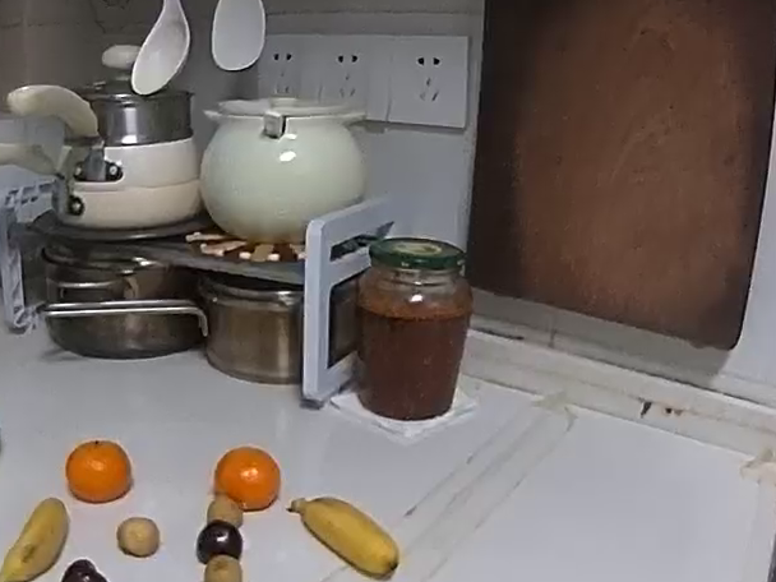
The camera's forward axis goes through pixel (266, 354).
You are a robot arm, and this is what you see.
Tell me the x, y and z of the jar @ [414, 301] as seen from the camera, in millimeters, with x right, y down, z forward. 108, -61, 636
